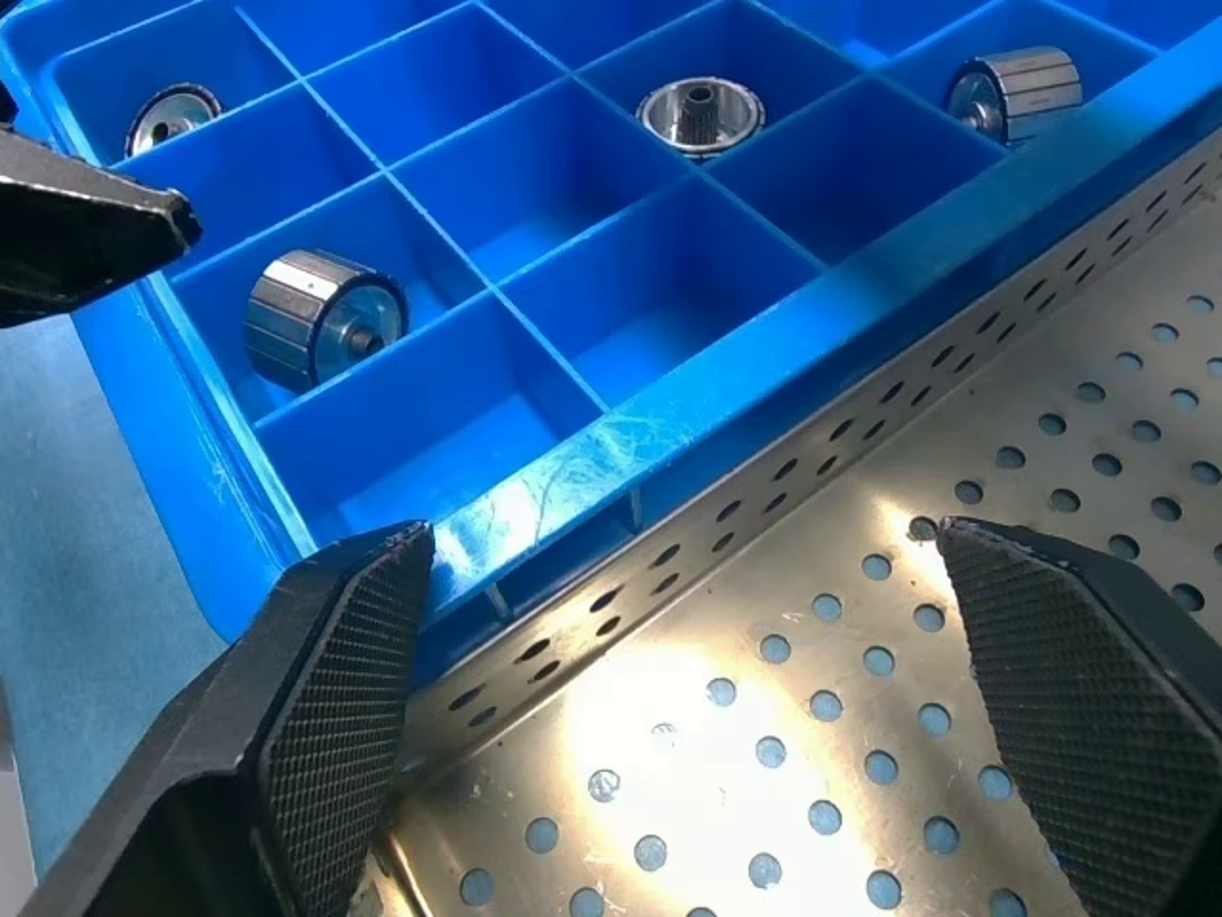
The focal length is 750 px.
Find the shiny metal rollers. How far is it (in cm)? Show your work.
Location: (316, 316)
Endpoints: (246, 351), (380, 274)
Size in the image = sqrt((380 - 246)**2 + (351 - 274)**2) = 155 px
True size ~ 3.6 cm
Distance from the camera = focal length * true size / size in the image = 750 * 3.6 / 155 = 17.4 cm
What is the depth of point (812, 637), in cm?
16.5
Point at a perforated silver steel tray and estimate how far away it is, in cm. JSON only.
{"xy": [802, 688], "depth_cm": 16.0}
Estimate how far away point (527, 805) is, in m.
0.151
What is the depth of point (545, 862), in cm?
14.6
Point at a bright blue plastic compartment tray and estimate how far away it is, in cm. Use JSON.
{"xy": [631, 449], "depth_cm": 11.6}
